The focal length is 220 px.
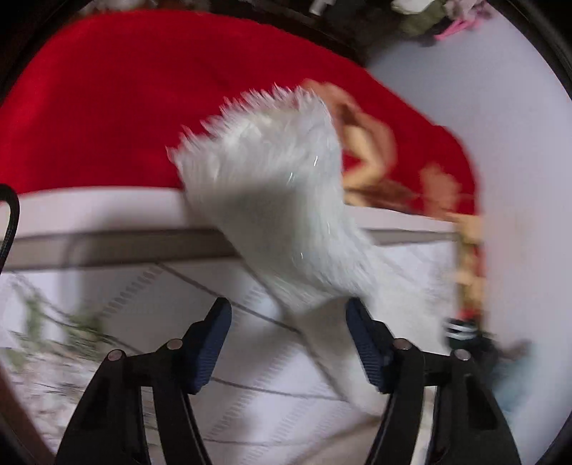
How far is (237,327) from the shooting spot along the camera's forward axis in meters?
0.12

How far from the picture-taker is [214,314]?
0.09m

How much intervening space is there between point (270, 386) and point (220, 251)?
0.10m

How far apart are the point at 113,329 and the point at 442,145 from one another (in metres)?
0.67

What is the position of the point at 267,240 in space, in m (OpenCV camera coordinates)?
(-0.009, 0.000, 0.118)

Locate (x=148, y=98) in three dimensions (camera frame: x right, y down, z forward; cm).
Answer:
(-8.5, -8.8, 9.6)

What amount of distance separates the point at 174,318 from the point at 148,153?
0.09 m

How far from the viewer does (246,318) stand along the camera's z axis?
0.415 ft

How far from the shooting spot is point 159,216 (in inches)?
3.90

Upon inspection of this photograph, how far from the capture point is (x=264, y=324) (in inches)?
5.21

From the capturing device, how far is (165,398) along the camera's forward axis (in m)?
0.05

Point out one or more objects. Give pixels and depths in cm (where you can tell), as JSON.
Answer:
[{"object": "cream sweater", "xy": [271, 200]}, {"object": "checked sheet", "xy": [171, 286], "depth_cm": 10.4}]

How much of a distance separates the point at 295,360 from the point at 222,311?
8.1 centimetres

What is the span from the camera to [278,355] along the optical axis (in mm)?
135

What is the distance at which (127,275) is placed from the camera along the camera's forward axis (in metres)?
0.09

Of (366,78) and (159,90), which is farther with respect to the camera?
(366,78)

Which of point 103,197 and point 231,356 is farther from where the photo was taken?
point 231,356
